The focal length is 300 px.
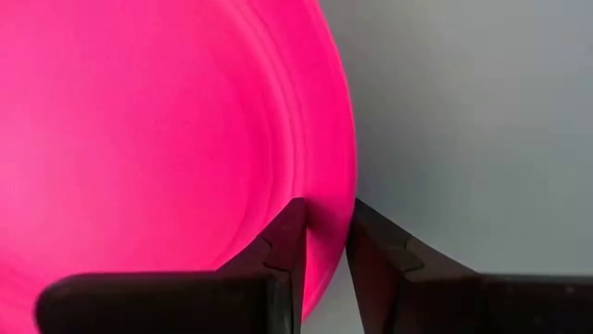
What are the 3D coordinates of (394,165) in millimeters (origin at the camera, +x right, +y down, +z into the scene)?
(35, -1, 106)

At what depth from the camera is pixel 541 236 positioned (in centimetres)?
10.0

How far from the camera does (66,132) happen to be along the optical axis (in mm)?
122

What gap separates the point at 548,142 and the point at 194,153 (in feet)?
0.40

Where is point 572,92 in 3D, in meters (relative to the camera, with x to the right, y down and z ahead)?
(0.082, -0.022, 0.089)

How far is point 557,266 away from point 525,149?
42mm

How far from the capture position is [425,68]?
0.10 m

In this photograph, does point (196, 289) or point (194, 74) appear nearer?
point (196, 289)

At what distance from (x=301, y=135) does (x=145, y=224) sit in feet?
0.25

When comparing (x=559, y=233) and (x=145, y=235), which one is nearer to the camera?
(x=559, y=233)

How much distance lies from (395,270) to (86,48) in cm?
13.1

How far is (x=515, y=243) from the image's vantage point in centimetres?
10.2

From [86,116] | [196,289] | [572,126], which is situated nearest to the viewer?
[196,289]

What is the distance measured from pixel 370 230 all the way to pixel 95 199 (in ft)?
0.37

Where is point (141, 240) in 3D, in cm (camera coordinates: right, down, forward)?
(-6.6, 3.1, 12.7)

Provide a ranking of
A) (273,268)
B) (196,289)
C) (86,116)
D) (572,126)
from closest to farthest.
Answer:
(196,289)
(273,268)
(572,126)
(86,116)

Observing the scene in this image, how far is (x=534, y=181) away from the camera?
97 millimetres

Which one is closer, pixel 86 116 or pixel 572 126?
pixel 572 126

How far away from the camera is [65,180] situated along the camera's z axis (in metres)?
0.13

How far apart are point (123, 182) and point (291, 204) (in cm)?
7.4

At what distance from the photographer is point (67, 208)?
12.8cm

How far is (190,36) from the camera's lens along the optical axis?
107 mm

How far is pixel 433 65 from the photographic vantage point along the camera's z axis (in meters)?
0.10
